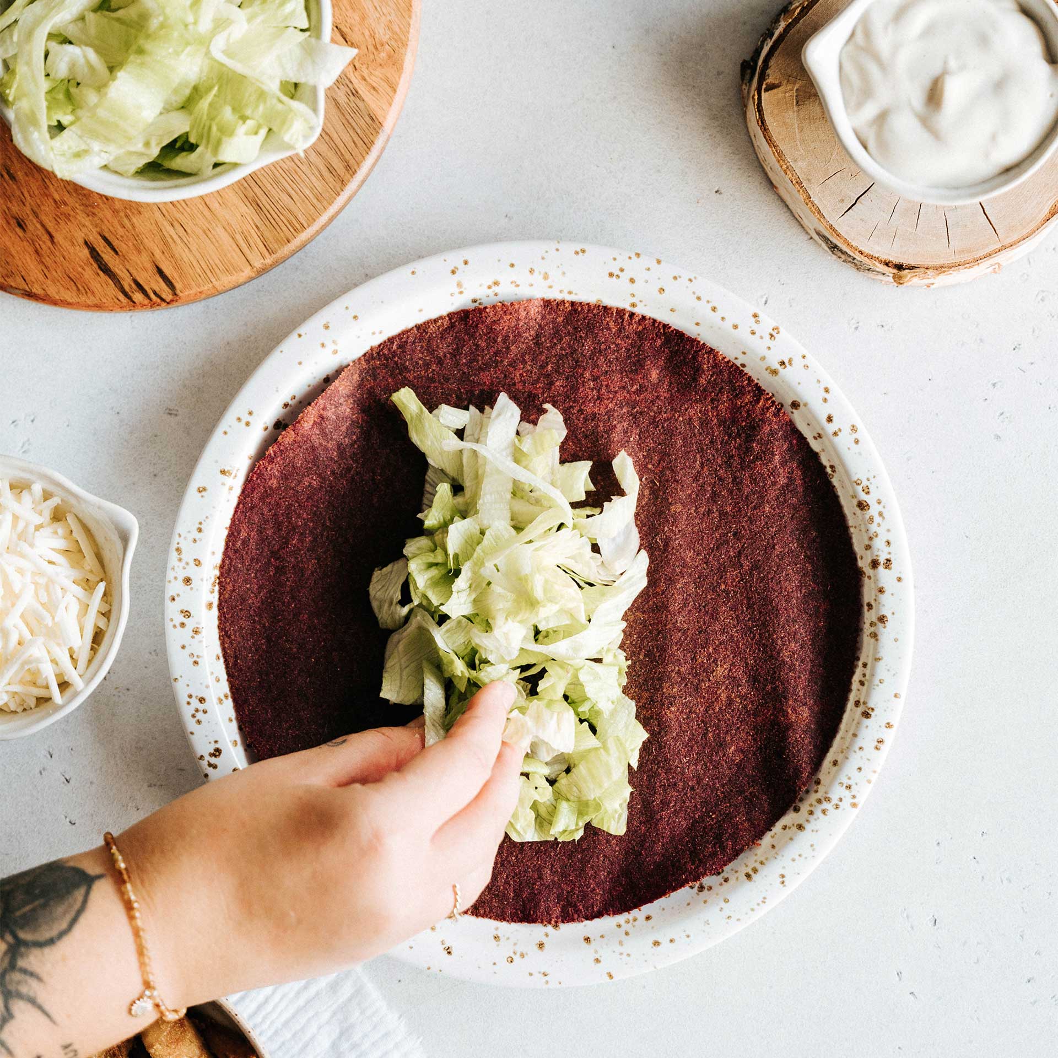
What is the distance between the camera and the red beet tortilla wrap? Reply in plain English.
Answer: 49.8 cm from the camera.
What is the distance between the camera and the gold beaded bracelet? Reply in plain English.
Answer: 38.5 cm from the camera.
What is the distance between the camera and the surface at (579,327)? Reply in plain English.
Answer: 48.8 cm from the camera.
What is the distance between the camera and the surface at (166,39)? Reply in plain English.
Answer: 41.3 cm from the camera.
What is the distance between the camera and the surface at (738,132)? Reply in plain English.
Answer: 50.1 cm from the camera.
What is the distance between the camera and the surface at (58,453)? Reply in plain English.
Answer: 50.5 cm from the camera.
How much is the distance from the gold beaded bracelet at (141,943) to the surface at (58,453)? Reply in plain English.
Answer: Roughly 20.7 cm.
